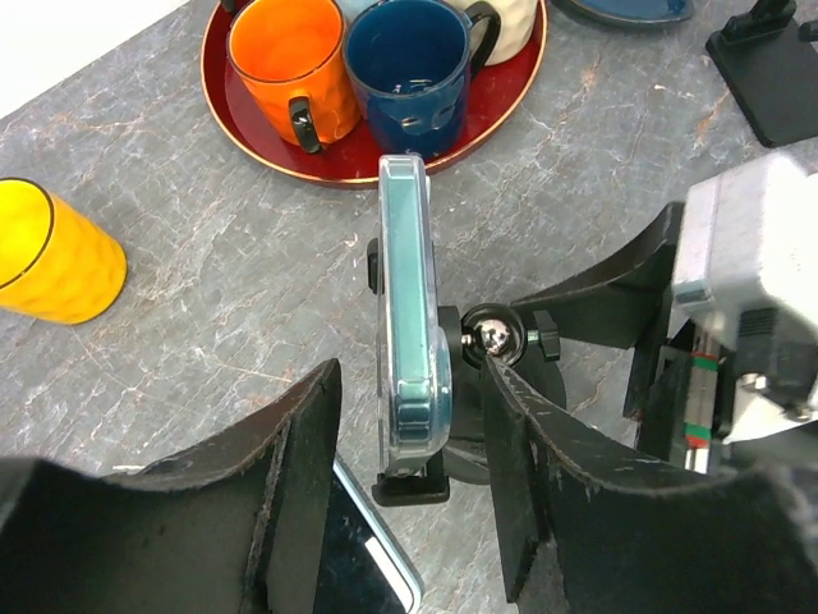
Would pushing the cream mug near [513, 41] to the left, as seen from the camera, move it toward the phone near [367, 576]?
yes
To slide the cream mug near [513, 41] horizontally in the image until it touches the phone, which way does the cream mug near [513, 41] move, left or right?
left
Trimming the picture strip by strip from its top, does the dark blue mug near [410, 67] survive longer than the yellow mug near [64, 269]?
no
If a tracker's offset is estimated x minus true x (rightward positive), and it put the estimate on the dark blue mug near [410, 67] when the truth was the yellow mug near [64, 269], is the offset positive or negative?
positive
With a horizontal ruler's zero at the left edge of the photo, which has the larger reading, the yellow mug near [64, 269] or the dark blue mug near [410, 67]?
the dark blue mug
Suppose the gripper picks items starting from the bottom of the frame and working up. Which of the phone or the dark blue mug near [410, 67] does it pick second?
the dark blue mug
